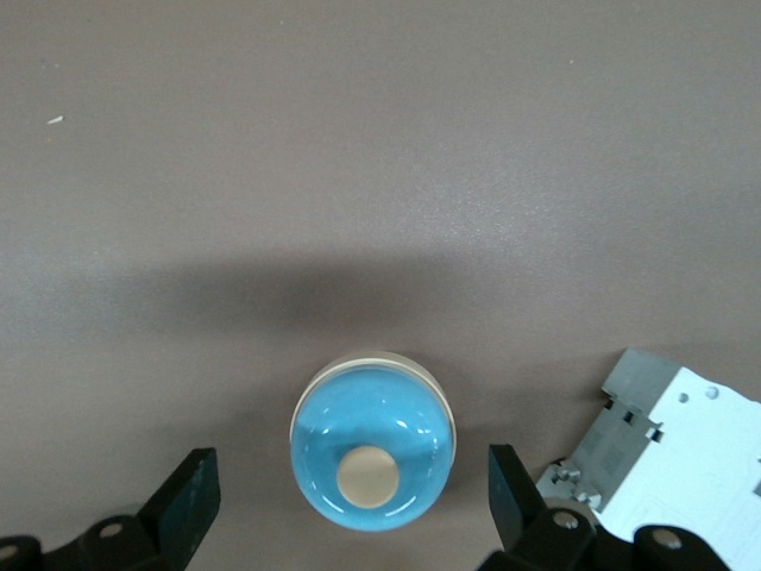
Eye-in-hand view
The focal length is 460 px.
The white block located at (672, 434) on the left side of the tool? nope
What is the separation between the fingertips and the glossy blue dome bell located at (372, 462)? 21 mm
